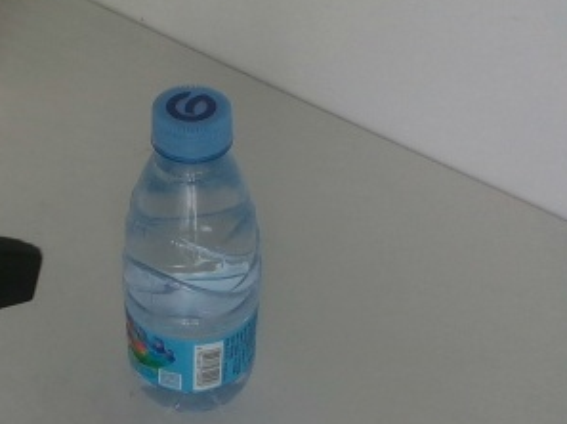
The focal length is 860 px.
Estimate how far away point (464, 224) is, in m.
0.543
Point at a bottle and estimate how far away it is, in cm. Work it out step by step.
Location: (191, 264)
Edge pixels: (125, 248), (258, 248)
Apparent size = 258 - 125 = 133 px
Actual size ≈ 5.8 cm
Distance from the camera = focal length * actual size / apparent size = 860 * 5.8 / 133 = 37.5 cm
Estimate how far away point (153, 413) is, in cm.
43.9
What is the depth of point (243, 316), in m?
0.395
